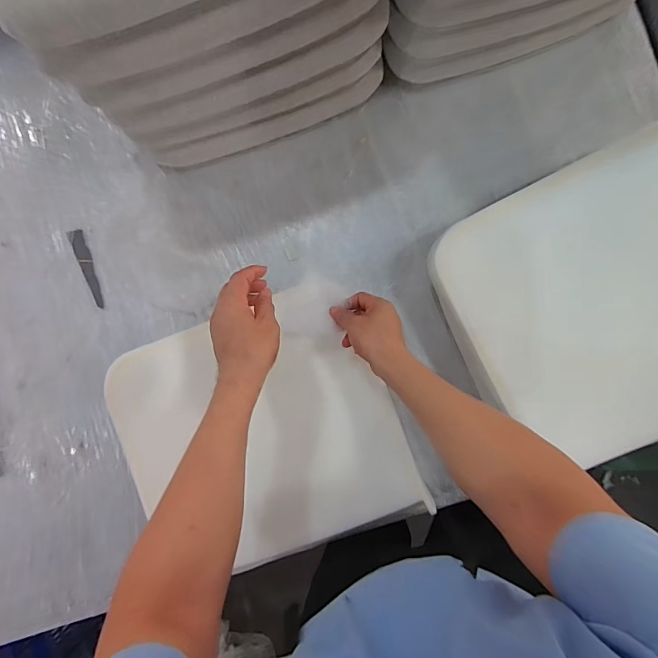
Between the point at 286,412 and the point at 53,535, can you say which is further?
the point at 53,535

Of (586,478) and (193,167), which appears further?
(193,167)

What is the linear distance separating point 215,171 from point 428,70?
1.343 ft

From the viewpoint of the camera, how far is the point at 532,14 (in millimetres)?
608

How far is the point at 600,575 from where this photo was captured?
0.936 ft

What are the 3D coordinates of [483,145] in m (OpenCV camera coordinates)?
(0.270, -0.319, 0.708)

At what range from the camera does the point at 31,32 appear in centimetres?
40.7

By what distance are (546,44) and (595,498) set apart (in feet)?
2.348

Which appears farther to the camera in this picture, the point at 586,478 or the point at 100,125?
the point at 100,125

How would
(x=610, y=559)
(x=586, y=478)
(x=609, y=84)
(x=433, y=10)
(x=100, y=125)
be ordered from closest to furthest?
(x=610, y=559), (x=586, y=478), (x=433, y=10), (x=609, y=84), (x=100, y=125)

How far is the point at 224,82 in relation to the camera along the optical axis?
1.869 ft

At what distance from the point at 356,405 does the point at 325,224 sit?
0.329 metres

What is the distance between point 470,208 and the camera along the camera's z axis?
2.315ft

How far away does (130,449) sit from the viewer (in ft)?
2.238

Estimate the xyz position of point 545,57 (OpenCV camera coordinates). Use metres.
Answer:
(0.370, -0.464, 0.694)

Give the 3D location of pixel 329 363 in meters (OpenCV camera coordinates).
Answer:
(0.000, 0.056, 0.660)

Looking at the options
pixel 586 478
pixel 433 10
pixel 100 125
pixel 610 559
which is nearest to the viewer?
pixel 610 559

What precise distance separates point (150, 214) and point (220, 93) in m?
0.270

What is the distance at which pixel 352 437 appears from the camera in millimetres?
669

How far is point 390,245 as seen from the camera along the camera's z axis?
722 millimetres

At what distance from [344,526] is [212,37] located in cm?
71.5

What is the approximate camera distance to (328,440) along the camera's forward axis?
677 mm

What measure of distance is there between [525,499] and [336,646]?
204 mm
